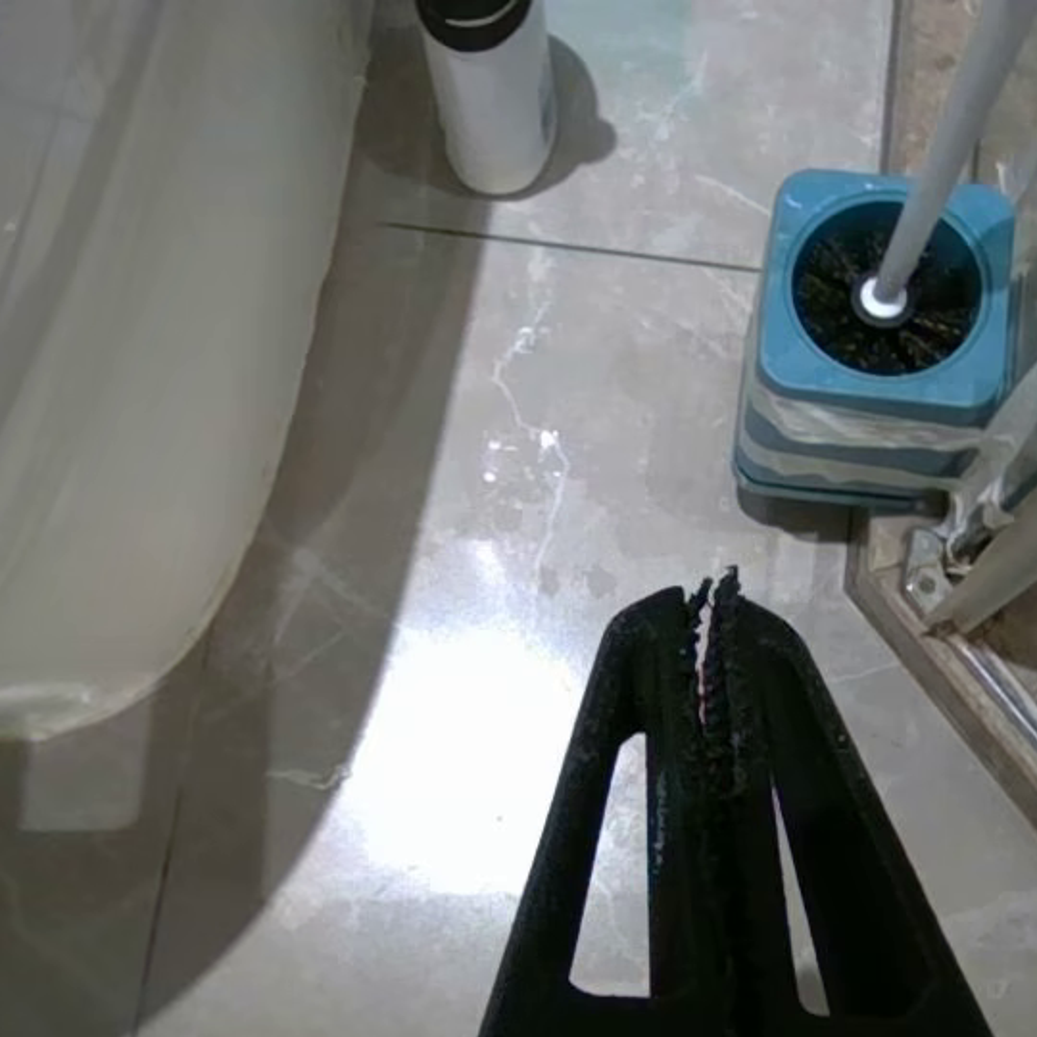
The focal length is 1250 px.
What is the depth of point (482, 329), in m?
0.69
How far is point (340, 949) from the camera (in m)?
0.64
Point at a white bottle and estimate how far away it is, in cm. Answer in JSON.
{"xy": [496, 93], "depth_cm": 60.8}
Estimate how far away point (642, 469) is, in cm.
67.6
